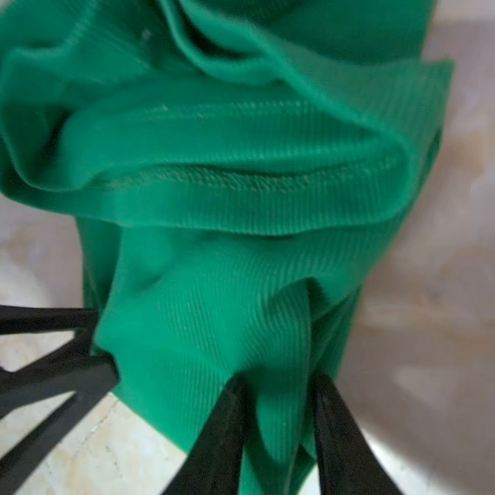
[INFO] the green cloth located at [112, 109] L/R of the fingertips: Left
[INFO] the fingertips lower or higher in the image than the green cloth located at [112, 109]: Lower
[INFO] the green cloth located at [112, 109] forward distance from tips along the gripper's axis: 32 mm
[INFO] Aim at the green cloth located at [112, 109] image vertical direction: Up
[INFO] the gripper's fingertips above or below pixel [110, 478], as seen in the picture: Above
